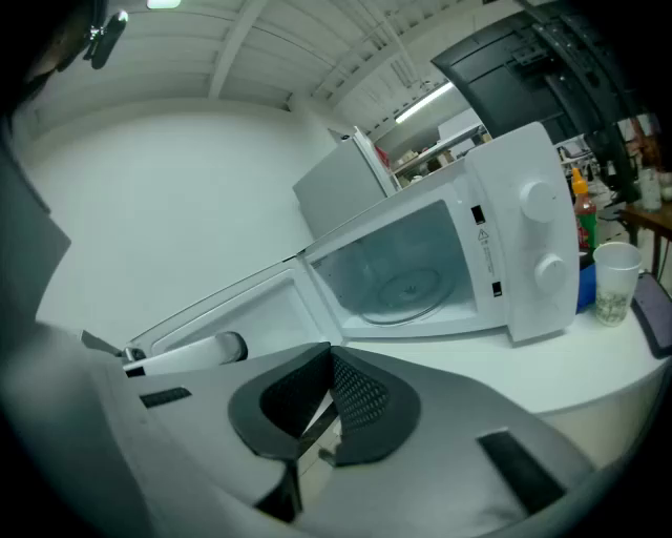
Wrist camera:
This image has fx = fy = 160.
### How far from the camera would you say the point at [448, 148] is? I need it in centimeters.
213.0 cm

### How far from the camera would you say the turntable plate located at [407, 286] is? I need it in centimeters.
41.4 cm

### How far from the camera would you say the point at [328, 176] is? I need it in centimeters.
86.0 cm

